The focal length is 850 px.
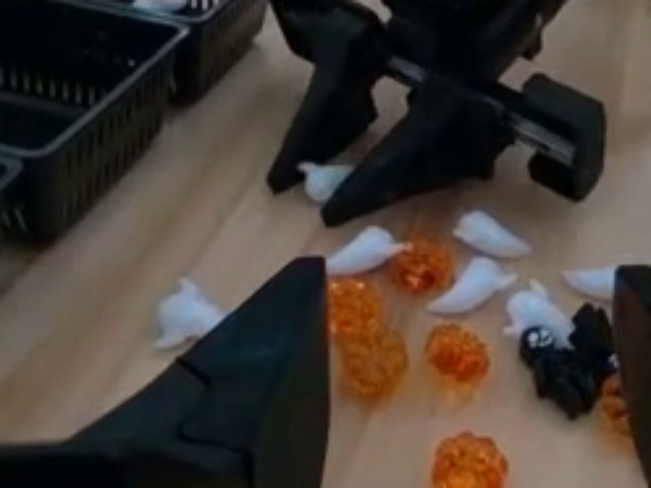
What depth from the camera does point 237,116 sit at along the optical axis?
0.41 m

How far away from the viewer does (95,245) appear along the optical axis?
1.118 ft

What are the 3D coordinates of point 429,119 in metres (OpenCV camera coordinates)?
(0.043, -0.051, 0.344)

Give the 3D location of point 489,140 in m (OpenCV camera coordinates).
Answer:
(0.070, -0.044, 0.353)

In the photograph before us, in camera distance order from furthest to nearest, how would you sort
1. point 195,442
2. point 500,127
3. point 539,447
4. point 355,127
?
point 355,127
point 500,127
point 539,447
point 195,442

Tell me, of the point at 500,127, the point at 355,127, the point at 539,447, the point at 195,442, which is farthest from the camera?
the point at 355,127

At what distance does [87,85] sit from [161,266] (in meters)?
0.12

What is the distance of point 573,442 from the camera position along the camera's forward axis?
0.27 metres

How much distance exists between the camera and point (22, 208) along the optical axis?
0.32 m

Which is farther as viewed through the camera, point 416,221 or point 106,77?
point 106,77

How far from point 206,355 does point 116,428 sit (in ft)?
0.04

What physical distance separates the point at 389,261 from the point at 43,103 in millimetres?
195

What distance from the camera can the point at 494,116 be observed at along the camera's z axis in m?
0.34

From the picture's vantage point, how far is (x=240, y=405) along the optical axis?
0.230ft

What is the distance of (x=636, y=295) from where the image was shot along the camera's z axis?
0.316 ft

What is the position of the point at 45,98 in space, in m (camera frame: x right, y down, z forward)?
(-0.132, -0.071, 0.422)

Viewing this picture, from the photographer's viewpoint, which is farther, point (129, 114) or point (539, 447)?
point (129, 114)

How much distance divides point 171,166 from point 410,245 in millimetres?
115

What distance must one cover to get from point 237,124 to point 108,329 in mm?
135

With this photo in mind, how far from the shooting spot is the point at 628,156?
15.57 inches

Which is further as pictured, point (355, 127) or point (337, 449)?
point (355, 127)

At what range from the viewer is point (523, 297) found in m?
0.31

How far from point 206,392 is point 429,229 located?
28.4 cm
